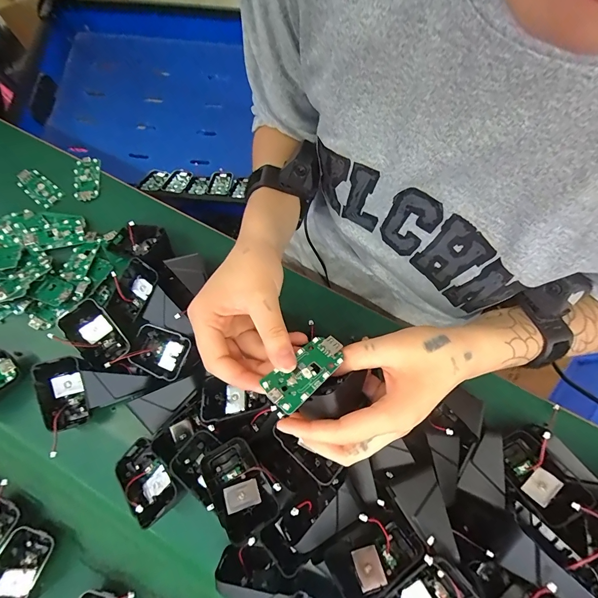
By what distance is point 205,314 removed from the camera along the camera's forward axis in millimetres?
242

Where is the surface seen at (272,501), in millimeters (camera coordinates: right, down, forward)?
(-22, 163, 264)

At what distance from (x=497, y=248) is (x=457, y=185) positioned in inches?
2.30

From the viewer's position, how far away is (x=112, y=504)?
33.3cm

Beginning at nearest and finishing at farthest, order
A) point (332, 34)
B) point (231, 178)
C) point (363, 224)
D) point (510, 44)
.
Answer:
point (510, 44) → point (332, 34) → point (363, 224) → point (231, 178)

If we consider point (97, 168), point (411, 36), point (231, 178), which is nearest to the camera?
point (411, 36)

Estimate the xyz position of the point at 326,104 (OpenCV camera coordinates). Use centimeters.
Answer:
(2.0, -14.0, 23.7)

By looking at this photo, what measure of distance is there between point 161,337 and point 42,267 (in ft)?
0.546

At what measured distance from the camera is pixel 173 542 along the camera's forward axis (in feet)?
1.048

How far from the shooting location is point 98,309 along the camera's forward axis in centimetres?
34.5

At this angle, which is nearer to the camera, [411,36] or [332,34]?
[411,36]

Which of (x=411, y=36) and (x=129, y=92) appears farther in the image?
(x=129, y=92)

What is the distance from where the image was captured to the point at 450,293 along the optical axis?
1.018 feet

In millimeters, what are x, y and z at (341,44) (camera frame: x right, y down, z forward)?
(26, -155, 200)

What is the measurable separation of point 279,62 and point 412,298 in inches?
10.62

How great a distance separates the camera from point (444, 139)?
207mm

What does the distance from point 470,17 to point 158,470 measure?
1.316 ft

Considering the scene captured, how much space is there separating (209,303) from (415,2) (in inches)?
8.49

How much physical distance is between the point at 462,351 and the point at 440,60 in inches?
7.17

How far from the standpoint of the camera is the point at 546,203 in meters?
0.201

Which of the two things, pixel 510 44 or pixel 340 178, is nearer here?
pixel 510 44

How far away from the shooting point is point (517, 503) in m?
0.276

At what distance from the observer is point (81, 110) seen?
2.506ft
